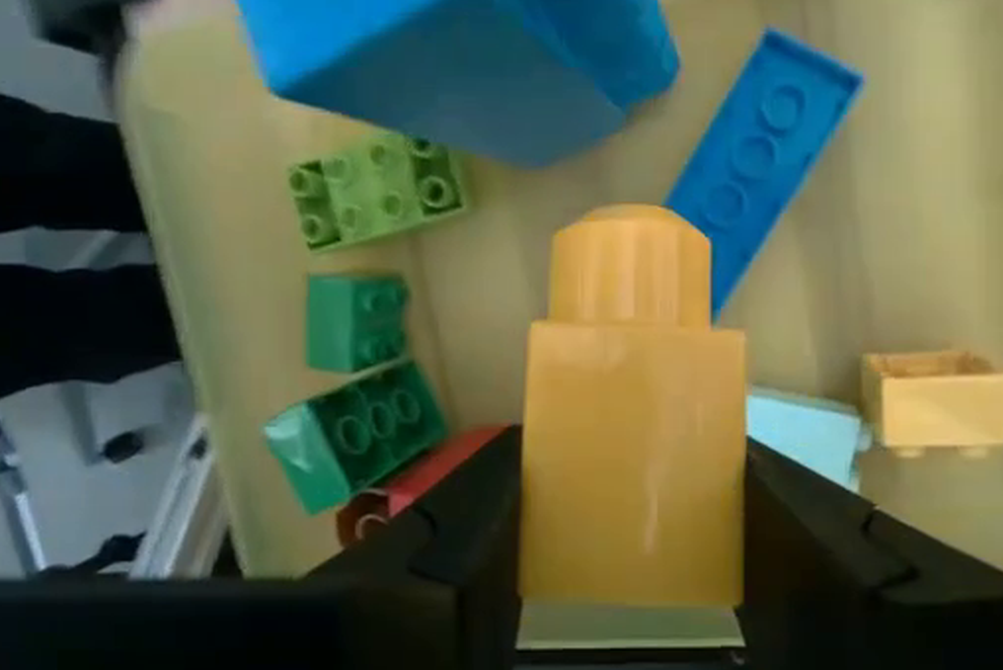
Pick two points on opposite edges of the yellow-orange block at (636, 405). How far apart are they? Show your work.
True size ~ 3.1 cm
Opposite edges: (526, 403), (745, 408)
Size in pixels = sqrt((745 - 526)**2 + (408 - 403)**2) = 219 px
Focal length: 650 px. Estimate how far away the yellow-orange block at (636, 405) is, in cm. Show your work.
Distance from the camera = focal length * true size / size in pixels = 650 * 3.1 / 219 = 9.2 cm
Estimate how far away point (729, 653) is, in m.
0.18
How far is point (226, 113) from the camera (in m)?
0.25
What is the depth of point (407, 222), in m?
0.21
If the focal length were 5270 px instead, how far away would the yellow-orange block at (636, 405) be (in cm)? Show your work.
Distance from the camera = focal length * true size / size in pixels = 5270 * 3.1 / 219 = 74.6 cm
